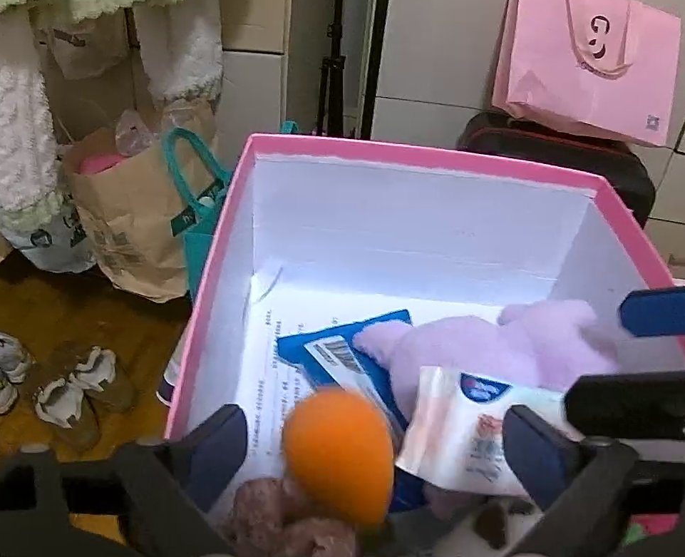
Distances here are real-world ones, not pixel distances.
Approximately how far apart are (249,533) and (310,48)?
111.5 centimetres

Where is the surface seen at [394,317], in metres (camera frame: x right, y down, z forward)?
(0.030, 0.023, 0.310)

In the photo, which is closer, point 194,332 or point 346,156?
point 194,332

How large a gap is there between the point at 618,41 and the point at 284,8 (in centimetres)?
63.8

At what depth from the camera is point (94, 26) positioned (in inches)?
37.09

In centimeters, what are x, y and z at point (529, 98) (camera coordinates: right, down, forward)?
(30.2, -29.6, 79.5)

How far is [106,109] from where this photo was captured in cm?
108.7

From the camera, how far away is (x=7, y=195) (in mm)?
646

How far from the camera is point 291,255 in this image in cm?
31.3

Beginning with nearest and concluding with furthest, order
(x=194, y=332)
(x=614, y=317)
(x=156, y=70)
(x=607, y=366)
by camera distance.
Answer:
(x=194, y=332)
(x=607, y=366)
(x=614, y=317)
(x=156, y=70)

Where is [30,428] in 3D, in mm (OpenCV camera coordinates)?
(-634, 298, 910)

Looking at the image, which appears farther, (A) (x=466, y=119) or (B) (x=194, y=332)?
(A) (x=466, y=119)

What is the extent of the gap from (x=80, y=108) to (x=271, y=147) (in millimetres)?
1057

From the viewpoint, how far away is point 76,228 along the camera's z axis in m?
0.971

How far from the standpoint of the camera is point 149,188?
0.873m

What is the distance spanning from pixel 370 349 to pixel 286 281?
3.45 inches

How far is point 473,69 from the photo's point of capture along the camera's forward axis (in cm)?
91.4

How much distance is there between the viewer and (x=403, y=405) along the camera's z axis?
21.8 centimetres

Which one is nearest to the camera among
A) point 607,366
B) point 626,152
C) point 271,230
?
point 607,366

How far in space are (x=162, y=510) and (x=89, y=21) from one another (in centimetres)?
114.3

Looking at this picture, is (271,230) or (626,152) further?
(626,152)

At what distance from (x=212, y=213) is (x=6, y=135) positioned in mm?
386

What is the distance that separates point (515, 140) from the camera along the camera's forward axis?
0.841 metres
